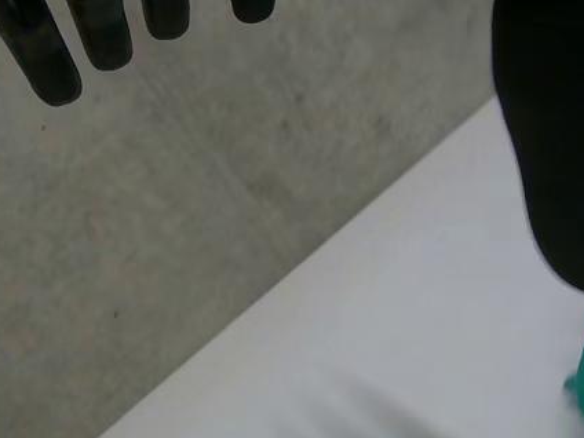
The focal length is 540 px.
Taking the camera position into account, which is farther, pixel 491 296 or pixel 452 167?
pixel 452 167

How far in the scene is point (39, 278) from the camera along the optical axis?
1.966 feet

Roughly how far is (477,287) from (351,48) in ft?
1.428

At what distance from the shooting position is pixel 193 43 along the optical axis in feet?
2.136

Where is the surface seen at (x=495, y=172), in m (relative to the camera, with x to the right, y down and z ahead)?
(0.200, -0.046, 0.542)

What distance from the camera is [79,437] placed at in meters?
0.617

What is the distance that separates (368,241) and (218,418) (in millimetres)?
252

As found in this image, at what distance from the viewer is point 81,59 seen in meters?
0.608

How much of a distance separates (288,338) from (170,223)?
221 millimetres

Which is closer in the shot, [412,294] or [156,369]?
[412,294]

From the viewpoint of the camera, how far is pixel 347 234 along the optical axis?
0.674 metres

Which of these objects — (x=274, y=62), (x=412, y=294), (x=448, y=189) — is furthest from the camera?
(x=274, y=62)

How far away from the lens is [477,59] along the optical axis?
0.784 m

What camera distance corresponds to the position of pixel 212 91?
0.661m

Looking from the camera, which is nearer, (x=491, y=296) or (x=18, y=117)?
(x=491, y=296)

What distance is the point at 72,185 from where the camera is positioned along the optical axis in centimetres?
60.9

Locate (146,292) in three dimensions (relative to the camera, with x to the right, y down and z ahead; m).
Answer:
(-0.174, 0.088, 0.639)

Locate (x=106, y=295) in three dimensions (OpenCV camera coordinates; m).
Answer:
(-0.217, 0.090, 0.624)

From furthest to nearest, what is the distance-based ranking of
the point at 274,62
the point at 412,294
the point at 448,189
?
1. the point at 274,62
2. the point at 448,189
3. the point at 412,294

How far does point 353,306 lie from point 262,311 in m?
0.175

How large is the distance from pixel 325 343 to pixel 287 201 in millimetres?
272

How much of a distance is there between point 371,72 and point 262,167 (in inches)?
7.86

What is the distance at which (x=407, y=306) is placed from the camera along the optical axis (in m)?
0.423
